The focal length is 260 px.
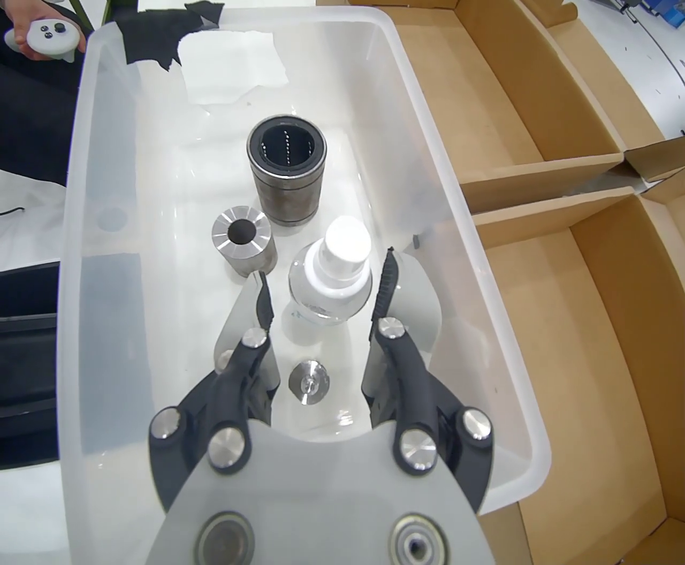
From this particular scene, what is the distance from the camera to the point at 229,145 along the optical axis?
0.24m

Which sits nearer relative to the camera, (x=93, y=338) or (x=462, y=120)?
(x=93, y=338)

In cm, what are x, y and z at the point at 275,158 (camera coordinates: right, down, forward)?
(-4.3, -8.3, 18.5)

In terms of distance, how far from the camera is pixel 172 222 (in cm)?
21.3

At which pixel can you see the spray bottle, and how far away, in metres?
[326,292], 0.095 metres

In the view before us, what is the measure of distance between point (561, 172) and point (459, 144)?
0.10 metres

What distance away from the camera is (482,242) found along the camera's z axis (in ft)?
0.69

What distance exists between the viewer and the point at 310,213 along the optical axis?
8.37 inches

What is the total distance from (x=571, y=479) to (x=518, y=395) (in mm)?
184

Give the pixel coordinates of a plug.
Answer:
(306, 382)

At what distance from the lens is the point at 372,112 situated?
20.5 cm

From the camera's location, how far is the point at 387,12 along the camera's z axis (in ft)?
1.02

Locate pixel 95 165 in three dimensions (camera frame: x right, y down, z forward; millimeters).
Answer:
(-124, -56, 126)

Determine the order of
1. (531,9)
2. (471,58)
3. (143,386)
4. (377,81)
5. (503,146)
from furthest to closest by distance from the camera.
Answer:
(531,9)
(471,58)
(503,146)
(377,81)
(143,386)

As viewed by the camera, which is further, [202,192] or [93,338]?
[202,192]

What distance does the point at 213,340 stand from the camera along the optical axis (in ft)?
0.63

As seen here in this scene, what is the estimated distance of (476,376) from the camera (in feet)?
0.45

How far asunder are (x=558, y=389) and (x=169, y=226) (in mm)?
363

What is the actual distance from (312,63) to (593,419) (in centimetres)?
38.6
